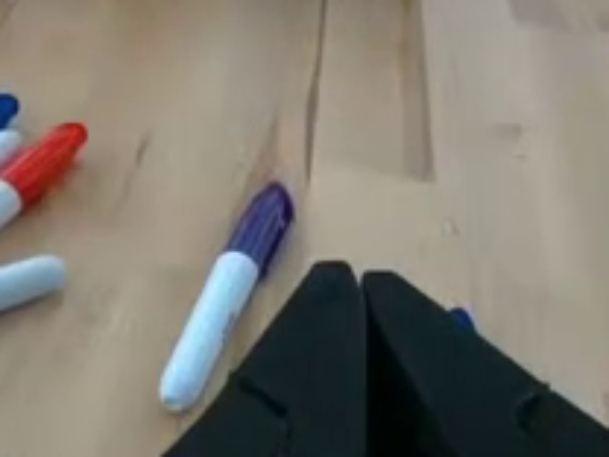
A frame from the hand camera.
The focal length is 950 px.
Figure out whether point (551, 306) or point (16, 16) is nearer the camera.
Point (551, 306).
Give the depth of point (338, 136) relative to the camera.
Approximately 11.8 inches.
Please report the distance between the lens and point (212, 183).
Approximately 10.4 inches.
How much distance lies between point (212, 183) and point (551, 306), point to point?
Approximately 3.9 inches.
